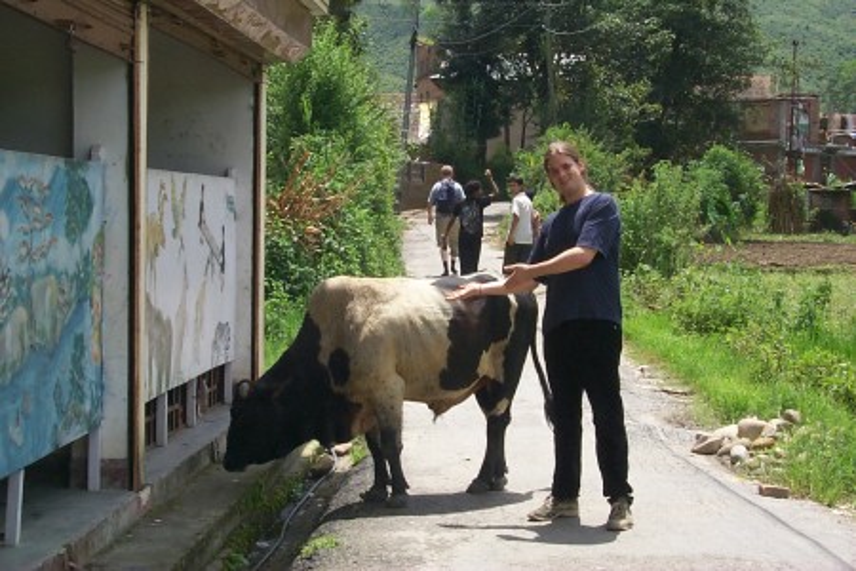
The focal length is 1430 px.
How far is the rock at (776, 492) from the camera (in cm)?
943.0
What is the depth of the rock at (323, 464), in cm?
1136.7
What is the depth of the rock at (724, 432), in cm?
1152.0
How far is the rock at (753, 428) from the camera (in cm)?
1132.8
